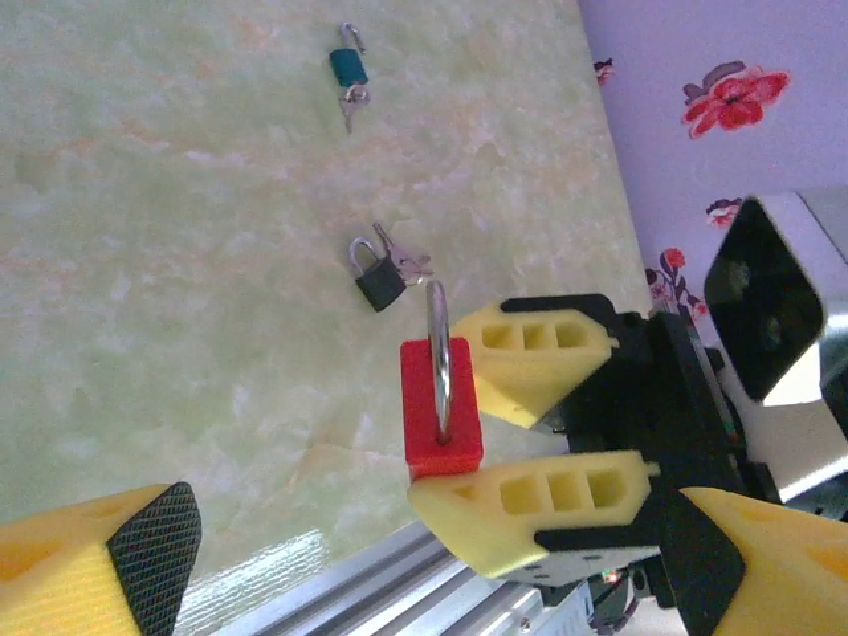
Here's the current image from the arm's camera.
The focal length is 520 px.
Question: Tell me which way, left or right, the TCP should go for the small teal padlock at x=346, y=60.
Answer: That's left.

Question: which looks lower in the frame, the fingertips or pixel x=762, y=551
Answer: In the frame, pixel x=762, y=551 appears lower than the fingertips.

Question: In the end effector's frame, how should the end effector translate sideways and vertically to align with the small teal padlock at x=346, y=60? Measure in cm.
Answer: To center the small teal padlock at x=346, y=60 on the tool axis, the gripper moves 6.6 centimeters to the left and 5.2 centimeters up.

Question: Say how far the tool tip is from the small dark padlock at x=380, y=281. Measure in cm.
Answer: Around 27.8 centimeters, I'd say.

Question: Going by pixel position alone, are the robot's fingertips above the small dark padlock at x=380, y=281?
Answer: No.

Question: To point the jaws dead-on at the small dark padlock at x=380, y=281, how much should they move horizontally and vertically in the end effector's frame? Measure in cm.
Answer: You'd move 3.6 centimeters to the left and 8.4 centimeters down.

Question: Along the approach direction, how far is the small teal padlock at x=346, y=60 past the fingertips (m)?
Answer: Still 0.360 meters.

